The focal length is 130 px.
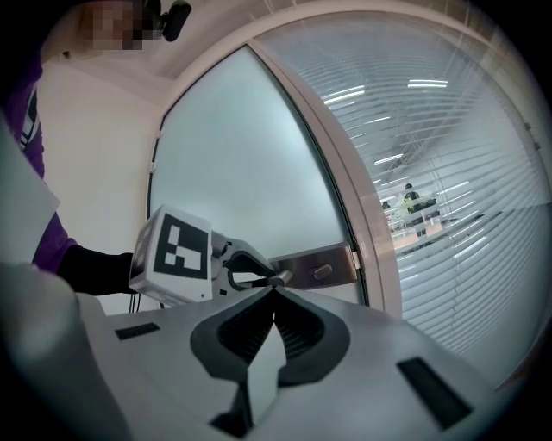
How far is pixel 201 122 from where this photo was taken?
0.431 m

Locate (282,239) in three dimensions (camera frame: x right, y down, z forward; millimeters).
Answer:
(12, 35, 254)

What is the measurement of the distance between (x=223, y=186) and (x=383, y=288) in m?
0.405

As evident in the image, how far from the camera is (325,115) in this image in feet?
0.676

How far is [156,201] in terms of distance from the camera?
1.659ft

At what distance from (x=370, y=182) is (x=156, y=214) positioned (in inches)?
10.68

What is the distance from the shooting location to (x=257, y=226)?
278 mm

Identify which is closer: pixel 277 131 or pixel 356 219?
pixel 356 219

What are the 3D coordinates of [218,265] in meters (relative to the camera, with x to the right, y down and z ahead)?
(-0.074, 0.057, 0.153)

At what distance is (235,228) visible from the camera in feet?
0.990

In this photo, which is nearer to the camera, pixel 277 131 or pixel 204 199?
pixel 277 131

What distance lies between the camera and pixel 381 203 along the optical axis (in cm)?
17.3

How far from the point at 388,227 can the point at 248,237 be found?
0.864 ft

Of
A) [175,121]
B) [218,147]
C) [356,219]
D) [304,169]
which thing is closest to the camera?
[356,219]

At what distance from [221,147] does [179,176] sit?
25.1 centimetres

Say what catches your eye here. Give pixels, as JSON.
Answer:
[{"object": "lock plate", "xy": [315, 263]}]

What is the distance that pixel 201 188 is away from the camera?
37.1cm

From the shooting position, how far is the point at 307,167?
0.793ft
